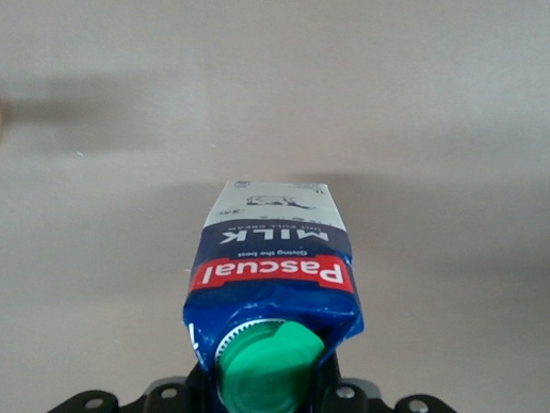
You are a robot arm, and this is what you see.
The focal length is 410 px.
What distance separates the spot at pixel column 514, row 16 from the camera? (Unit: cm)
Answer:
38.6
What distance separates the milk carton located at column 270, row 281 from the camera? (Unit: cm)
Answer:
13.6
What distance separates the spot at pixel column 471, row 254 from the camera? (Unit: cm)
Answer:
43.3
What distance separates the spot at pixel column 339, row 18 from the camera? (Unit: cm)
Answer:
39.6
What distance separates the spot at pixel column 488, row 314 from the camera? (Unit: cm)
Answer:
44.6
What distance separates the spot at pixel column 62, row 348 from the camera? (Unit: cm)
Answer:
48.4
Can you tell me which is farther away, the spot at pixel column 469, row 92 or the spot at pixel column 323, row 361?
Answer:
spot at pixel column 469, row 92
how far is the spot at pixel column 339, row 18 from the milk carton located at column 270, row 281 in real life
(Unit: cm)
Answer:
33.7
